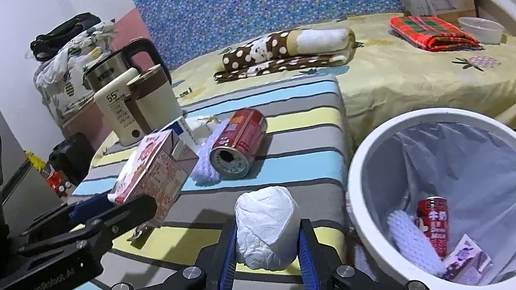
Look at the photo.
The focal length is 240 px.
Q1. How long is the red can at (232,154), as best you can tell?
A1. Somewhere around 0.094 meters.

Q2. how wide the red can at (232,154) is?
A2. Somewhere near 0.046 meters.

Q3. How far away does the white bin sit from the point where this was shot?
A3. About 0.244 meters from the camera.

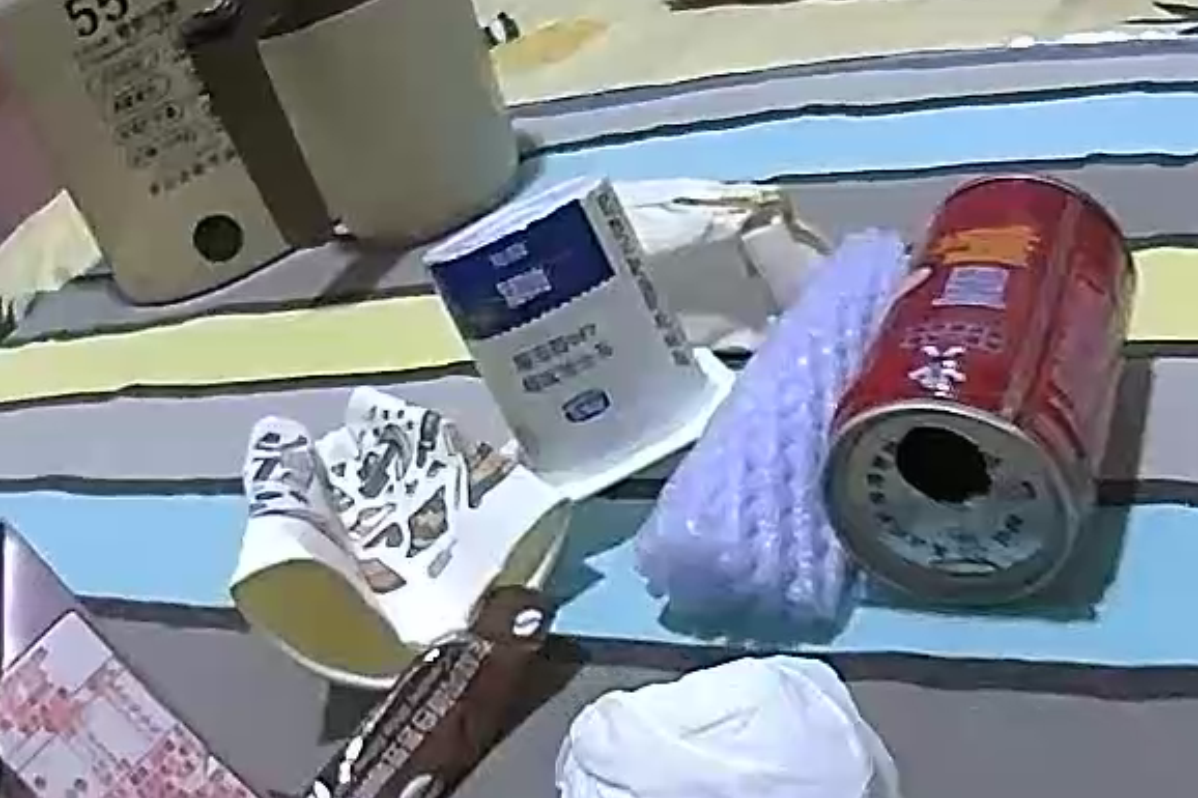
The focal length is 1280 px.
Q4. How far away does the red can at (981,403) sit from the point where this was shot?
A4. About 0.213 meters from the camera.

